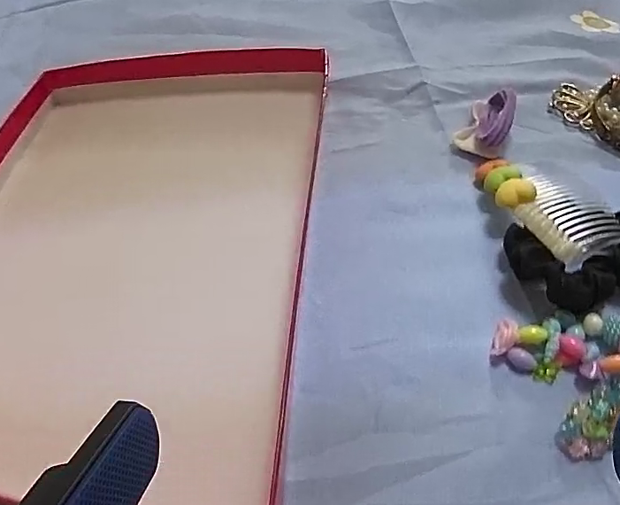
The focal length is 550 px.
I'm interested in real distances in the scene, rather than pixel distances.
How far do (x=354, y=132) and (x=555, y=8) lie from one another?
25.5cm

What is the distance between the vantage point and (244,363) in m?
0.222

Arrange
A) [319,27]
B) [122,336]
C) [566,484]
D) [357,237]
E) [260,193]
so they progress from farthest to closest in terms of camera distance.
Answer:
[319,27] > [260,193] > [357,237] > [122,336] > [566,484]

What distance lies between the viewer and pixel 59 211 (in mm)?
291

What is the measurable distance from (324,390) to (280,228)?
9.0 centimetres

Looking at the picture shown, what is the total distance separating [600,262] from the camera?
22.2 cm

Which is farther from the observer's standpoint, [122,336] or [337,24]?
[337,24]

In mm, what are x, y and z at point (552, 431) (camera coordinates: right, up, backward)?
(93, -70, -190)

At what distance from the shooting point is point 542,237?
23.2cm

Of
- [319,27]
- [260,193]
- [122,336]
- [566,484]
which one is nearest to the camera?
[566,484]

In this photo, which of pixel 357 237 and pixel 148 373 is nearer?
pixel 148 373

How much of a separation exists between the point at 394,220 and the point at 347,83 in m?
0.124

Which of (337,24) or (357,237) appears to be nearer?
(357,237)

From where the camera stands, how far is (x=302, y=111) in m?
0.332

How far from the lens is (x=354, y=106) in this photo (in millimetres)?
332

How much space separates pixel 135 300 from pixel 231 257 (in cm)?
5.0

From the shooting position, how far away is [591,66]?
0.356m

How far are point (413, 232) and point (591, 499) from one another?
0.149 metres

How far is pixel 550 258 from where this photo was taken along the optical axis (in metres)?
0.225

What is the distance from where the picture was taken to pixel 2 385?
22.0 cm

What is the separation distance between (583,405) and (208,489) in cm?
14.6

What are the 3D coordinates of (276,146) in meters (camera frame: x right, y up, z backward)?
(-0.020, 0.061, -0.311)

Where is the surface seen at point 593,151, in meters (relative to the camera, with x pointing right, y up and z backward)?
(0.171, 0.062, -0.296)
